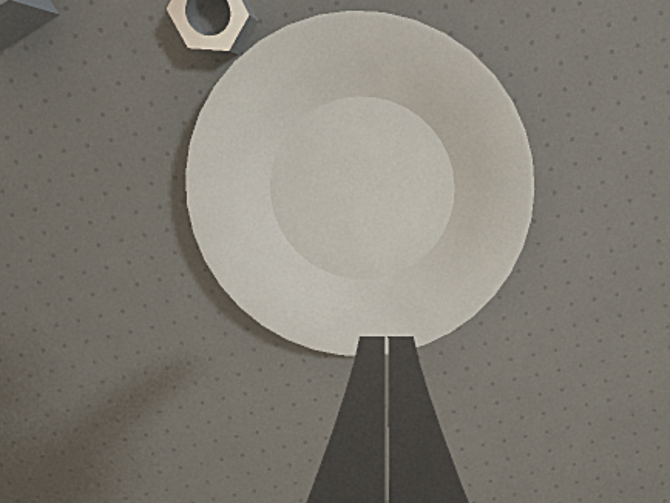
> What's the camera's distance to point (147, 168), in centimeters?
27.6
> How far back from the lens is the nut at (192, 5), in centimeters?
24.3
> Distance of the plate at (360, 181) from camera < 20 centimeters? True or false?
False.
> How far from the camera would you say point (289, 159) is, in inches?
10.4
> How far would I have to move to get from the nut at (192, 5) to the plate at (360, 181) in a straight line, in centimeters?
11.2
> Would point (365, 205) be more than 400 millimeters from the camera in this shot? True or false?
False.
